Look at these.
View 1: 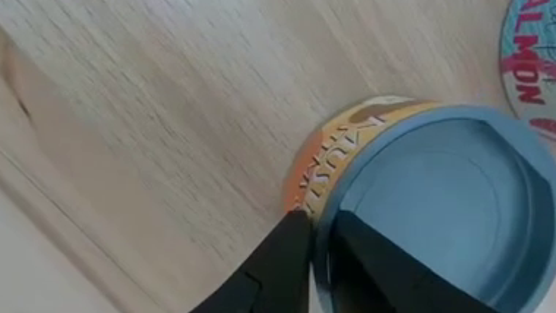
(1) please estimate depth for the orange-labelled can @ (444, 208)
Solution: 4.7 in
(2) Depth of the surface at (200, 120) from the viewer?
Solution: 6.7 in
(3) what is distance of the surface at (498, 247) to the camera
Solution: 5.0 in
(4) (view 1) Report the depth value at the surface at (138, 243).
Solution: 6.9 in
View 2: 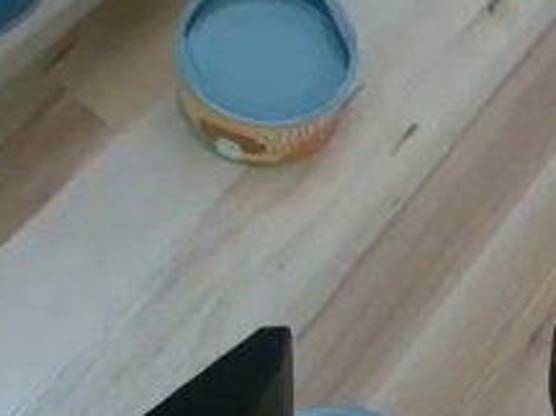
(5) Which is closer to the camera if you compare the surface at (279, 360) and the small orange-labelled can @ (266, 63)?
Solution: the surface at (279, 360)
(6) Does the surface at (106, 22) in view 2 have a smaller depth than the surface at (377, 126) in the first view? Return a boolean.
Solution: false
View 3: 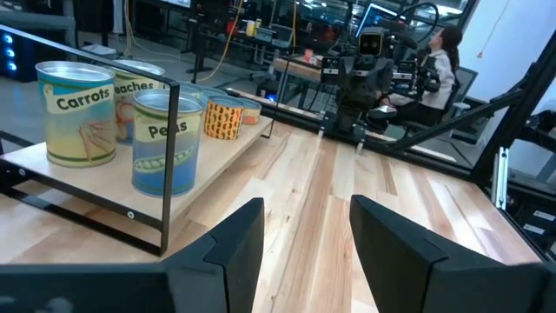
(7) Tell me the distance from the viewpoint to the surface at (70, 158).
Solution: 12.0 in
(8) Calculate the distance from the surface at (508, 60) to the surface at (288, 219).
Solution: 188.8 in
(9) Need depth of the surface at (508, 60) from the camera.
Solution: 148.9 in
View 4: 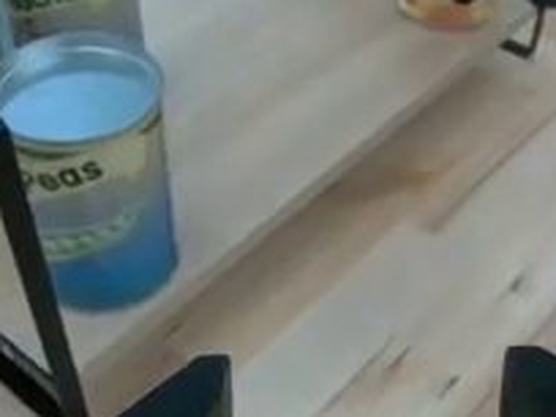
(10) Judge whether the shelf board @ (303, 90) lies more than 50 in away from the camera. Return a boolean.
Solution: false
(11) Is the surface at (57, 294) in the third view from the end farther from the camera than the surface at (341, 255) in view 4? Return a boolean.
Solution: false
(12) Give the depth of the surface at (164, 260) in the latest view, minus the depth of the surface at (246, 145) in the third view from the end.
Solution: 3.4 in
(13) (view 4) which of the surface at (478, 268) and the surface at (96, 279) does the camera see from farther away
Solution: the surface at (478, 268)
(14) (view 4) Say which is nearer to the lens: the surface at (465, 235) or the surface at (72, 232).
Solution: the surface at (72, 232)
